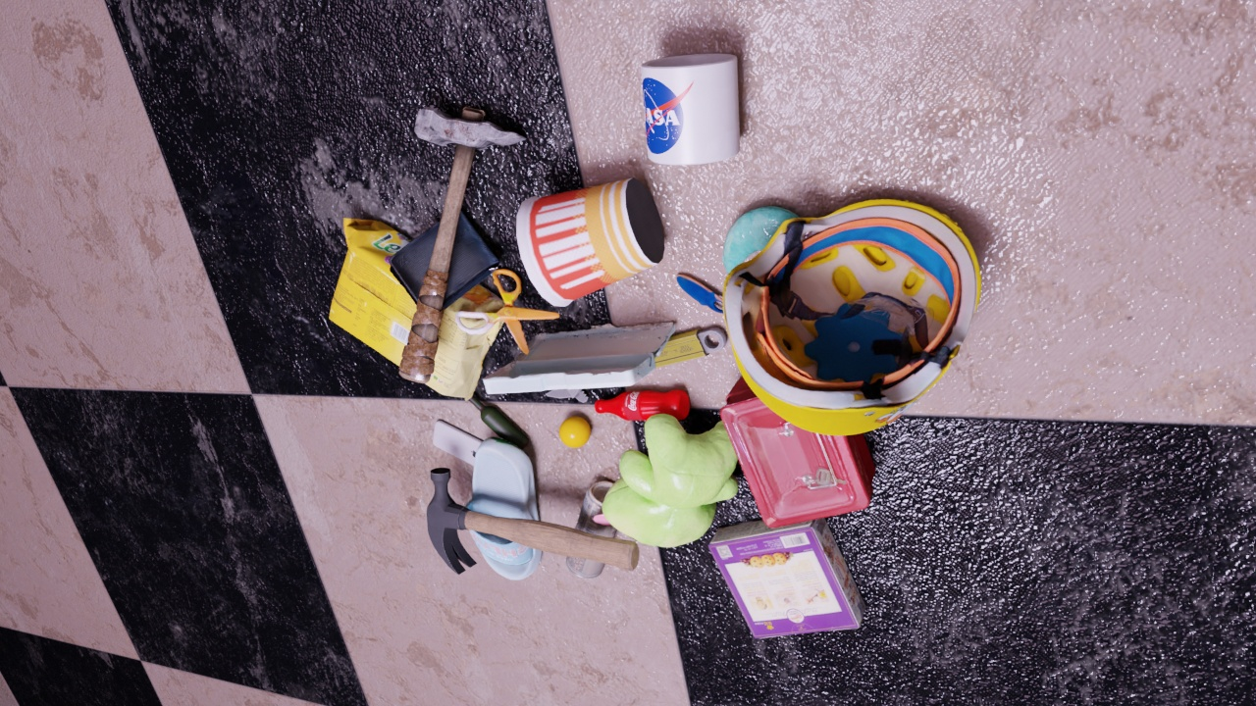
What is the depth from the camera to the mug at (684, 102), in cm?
88.6
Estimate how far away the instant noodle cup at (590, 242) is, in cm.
97.0
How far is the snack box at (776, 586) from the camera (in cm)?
109.4
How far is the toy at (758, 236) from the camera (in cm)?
93.1
